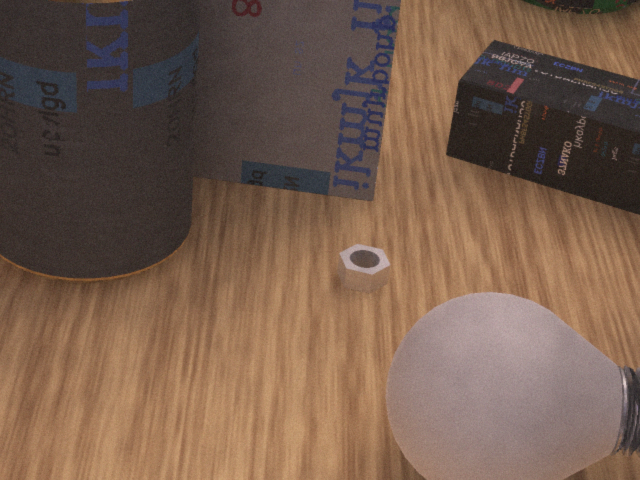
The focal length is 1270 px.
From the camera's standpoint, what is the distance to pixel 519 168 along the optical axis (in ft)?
1.68

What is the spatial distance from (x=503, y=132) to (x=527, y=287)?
0.264 ft

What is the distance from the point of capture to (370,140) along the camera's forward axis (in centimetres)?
47.4

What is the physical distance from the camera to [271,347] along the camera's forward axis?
41.2cm

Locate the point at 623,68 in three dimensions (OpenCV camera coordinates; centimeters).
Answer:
(14.5, -8.2, 60.7)

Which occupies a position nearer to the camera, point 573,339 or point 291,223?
point 573,339

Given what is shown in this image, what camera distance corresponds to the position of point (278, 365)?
405 millimetres

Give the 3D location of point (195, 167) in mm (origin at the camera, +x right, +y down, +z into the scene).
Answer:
(-48, -28, 489)

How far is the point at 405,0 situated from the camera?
2.128ft

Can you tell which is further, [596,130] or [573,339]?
[596,130]

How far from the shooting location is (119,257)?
42.4 centimetres

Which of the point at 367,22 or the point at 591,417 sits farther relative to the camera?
the point at 367,22

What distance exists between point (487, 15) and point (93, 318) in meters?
0.31

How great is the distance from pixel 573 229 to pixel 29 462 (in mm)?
230

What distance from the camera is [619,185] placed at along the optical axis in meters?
0.50

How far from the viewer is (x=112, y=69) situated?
383mm

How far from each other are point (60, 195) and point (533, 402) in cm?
16.8
